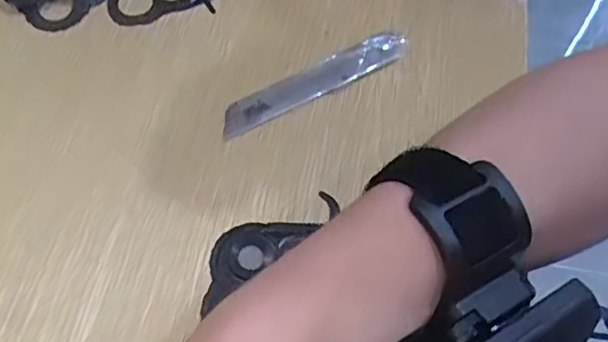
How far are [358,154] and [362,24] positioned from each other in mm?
82

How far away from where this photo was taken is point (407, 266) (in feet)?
0.62

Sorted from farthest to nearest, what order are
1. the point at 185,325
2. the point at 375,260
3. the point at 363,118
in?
the point at 363,118 → the point at 185,325 → the point at 375,260

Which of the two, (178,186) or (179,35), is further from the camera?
(179,35)

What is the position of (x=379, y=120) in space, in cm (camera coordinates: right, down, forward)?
(3.7, -2.5, 29.5)

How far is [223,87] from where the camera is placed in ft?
0.99

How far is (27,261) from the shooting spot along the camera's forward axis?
0.835 ft

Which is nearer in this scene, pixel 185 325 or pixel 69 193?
pixel 185 325

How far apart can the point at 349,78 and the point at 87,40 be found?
0.463ft

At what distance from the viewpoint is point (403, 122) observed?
11.57 inches

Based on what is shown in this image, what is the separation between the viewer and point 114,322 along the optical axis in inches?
9.55

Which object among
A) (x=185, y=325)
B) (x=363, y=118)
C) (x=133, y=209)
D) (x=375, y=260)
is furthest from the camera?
(x=363, y=118)

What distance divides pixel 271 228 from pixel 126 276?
65 millimetres

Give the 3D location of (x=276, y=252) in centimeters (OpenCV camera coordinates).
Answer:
(-1.2, 3.6, 25.9)

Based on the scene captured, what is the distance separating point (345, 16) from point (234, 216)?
5.24 inches

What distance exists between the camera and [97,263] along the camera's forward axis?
0.26 metres

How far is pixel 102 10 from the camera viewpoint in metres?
0.33

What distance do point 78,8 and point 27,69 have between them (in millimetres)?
45

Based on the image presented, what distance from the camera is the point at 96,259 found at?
10.12 inches

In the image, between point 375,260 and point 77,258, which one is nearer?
point 375,260

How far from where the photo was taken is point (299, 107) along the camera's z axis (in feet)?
0.97

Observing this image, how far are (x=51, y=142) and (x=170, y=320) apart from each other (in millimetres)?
108

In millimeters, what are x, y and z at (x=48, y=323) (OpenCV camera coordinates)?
(-104, 62, 243)
